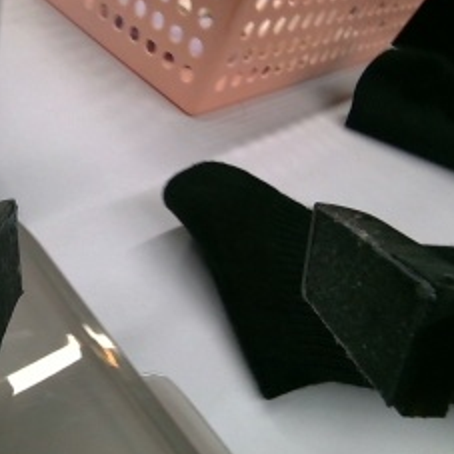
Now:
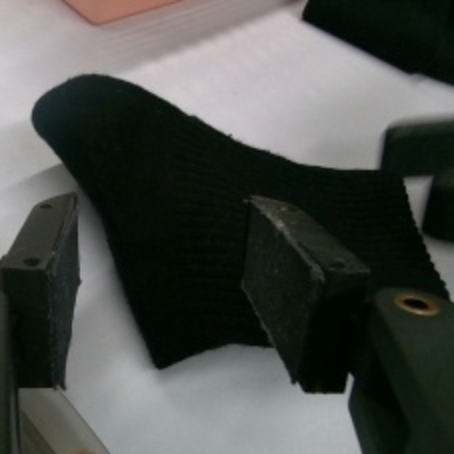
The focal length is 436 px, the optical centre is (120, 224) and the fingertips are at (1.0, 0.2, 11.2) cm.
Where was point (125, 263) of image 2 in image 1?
[236, 310]
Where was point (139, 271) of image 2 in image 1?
[248, 317]
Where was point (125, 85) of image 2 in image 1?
[236, 170]
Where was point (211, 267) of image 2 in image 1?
[309, 317]
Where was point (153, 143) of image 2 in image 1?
[259, 215]
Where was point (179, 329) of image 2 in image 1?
[286, 365]
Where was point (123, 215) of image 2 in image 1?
[235, 271]
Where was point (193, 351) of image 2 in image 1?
[298, 384]
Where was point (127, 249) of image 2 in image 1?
[240, 299]
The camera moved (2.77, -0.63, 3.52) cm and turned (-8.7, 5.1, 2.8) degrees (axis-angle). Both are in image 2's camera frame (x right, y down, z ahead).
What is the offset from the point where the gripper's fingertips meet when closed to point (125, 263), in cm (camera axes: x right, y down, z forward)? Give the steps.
In image 1: (236, 310)
Lens distortion: small
Corrected for the turn = (236, 310) rotated by (8.7, -5.1, -2.8) degrees = (196, 237)
Parallax in x = 196 - 125 = 71 px
Pixels from centre = 196 - 120 = 76 px
Depth = (focal length * move right - pixels from centre * move ahead) / parallax = (436 * 2.77 - 76 * 3.52) / 71 = (1207.72 - 267.52) / 71 = 940.2 / 71 = 13.2 cm
Right of the camera = (x - centre x) * depth / focal length = (125 - 120) * 13.2 / 436 = 0.2 cm
Down from the camera = (y - centre y) * depth / focal length = (263 - 224) * 13.2 / 436 = 1.2 cm
From the fingertips = (right, down, depth) - fingertips = (0.2, 1.2, 13.2) - (1.0, 0.2, 11.2) = (-0.8, 1.0, 2.0) cm
Between the fingers? no
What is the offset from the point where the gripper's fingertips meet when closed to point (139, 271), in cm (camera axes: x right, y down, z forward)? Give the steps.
In image 1: (248, 317)
Lens distortion: small
Corrected for the turn = (248, 317) rotated by (8.7, -5.1, -2.8) degrees = (207, 243)
Parallax in x = 207 - 139 = 68 px
Pixels from centre = 207 - 120 = 87 px
Depth = (focal length * move right - pixels from centre * move ahead) / parallax = (436 * 2.77 - 87 * 3.52) / 68 = (1207.72 - 306.24) / 68 = 901.48 / 68 = 13.3 cm
Right of the camera = (x - centre x) * depth / focal length = (139 - 120) * 13.3 / 436 = 0.6 cm
Down from the camera = (y - centre y) * depth / focal length = (271 - 224) * 13.3 / 436 = 1.4 cm
From the fingertips = (right, down, depth) - fingertips = (0.6, 1.4, 13.3) - (1.0, 0.2, 11.2) = (-0.4, 1.2, 2.1) cm
Between the fingers? no
